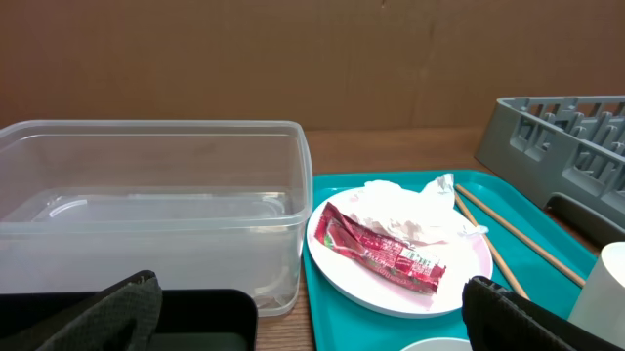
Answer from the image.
(1) To approach the crinkled red wrapper from its side facing toward the gripper, should you come in from the left or right, in the camera's view?
Solution: left
(2) Would pulling the crinkled red wrapper to the right bring it closer to the centre of the photo?
Solution: no
(3) Which sideways direction, right or left, would bring the gripper nearer to the white tissue as the camera sees it?
Solution: right
